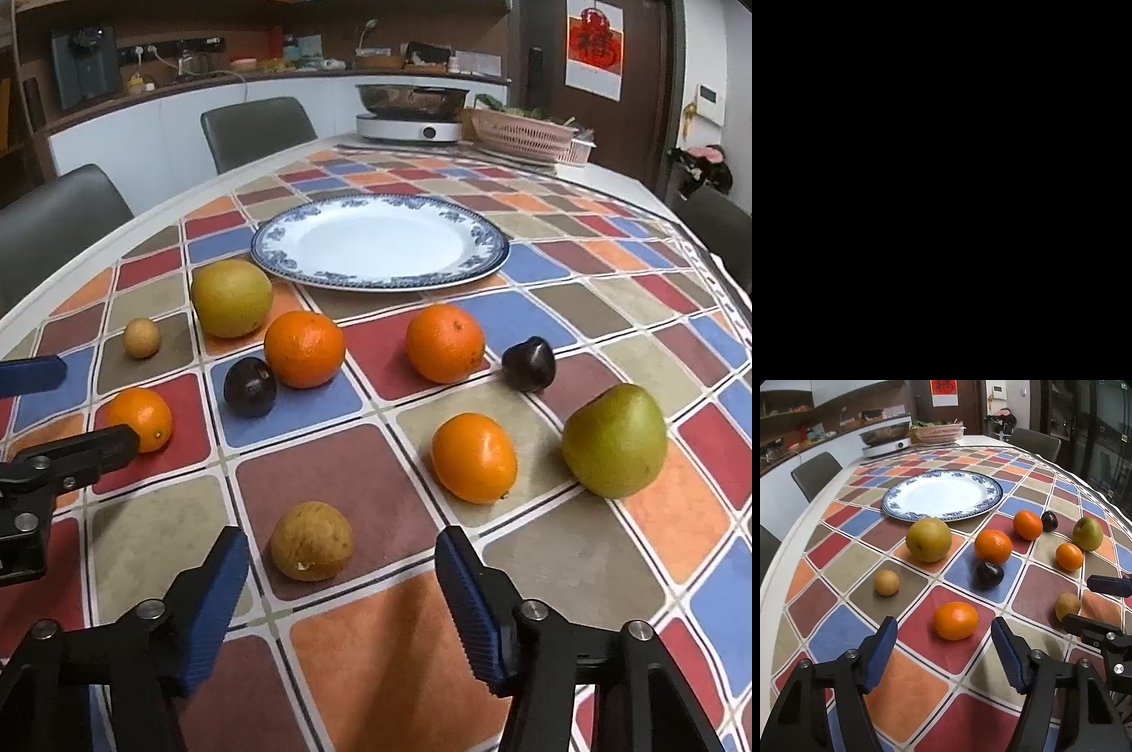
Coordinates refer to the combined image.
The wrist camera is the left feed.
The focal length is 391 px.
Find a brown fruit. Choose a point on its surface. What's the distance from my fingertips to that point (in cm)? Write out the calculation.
Where the fingertips would meet: at (345, 536), depth ≈ 12.9 cm
Brown fruit: at (313, 542), depth ≈ 12.1 cm
Ahead = object depth - fingertip depth = 12.1 - 12.9 = -0.8 cm
Right of the fingertips ≈ -1.0 cm
Down from the fingertips ≈ 0.0 cm
Straight-line distance = √(ahead² + right² + down²) = √((-0.8)² + (-1.0)² + 0.0²) = 1.3 cm
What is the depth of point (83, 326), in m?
0.267
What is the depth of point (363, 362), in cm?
21.0
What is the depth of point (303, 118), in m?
0.856
